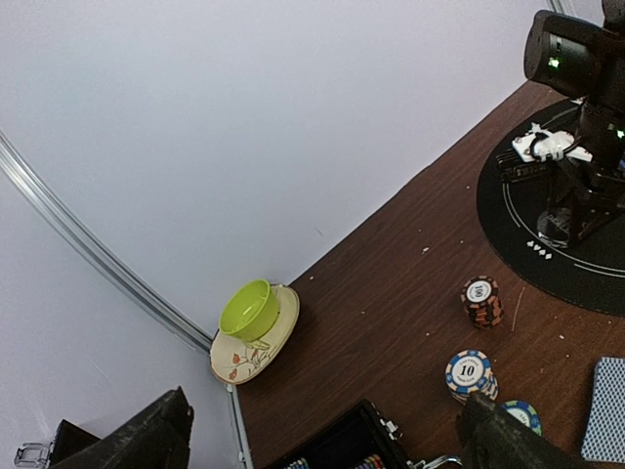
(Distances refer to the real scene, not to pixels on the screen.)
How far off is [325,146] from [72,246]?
1.553ft

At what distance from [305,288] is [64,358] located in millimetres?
397

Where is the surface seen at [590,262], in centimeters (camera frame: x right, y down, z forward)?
(29.1, 2.0, 27.3)

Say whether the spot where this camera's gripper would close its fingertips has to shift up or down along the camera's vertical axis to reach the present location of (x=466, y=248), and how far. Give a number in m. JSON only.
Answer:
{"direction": "up", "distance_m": 0.047}

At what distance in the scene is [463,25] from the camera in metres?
0.538

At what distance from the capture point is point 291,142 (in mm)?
534

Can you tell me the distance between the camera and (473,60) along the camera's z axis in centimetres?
57.2

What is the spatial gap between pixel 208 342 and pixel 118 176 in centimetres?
35.4

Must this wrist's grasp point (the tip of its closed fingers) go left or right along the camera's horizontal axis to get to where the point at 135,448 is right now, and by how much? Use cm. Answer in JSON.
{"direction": "left", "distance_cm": 4.6}

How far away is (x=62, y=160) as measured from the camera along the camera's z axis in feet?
1.368

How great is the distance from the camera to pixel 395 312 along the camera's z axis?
1.348 feet

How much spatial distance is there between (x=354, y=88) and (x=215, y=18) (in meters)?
0.267

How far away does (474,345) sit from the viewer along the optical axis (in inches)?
12.18

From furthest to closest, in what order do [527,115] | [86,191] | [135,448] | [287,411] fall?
[527,115] → [86,191] → [287,411] → [135,448]

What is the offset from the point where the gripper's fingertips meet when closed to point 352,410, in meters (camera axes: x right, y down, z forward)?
(0.030, 0.116, 0.211)

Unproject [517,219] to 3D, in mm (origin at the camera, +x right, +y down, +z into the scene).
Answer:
(260, -33, 384)

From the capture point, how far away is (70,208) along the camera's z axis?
0.449 m

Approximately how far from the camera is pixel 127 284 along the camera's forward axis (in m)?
0.509

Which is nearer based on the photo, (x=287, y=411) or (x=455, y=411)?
(x=455, y=411)

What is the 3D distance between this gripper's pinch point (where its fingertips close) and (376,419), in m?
0.221

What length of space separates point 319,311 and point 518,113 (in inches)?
21.52

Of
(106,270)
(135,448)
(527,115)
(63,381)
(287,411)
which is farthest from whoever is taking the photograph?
(527,115)

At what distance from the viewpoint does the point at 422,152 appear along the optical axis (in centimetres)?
61.2

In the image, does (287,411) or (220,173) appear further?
(220,173)

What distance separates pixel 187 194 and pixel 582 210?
0.555 m

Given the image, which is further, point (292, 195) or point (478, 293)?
point (292, 195)

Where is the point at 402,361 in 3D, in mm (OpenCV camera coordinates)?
(93, 133, 350)
